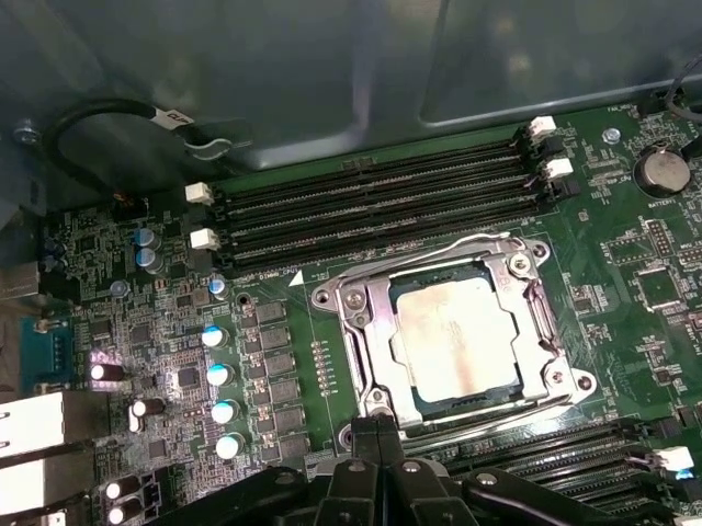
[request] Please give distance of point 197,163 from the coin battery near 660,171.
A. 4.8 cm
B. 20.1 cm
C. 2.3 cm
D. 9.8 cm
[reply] B
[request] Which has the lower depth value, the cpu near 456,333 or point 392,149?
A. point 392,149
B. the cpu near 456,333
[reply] B
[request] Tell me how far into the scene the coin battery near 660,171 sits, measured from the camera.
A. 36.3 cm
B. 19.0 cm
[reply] B
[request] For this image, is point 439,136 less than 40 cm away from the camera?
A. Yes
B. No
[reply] A
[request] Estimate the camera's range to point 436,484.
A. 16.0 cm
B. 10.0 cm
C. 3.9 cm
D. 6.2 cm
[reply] B
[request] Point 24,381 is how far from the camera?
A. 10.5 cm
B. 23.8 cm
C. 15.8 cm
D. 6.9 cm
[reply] C
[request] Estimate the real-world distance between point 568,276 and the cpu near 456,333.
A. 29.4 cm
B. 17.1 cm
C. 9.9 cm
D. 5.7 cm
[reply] D
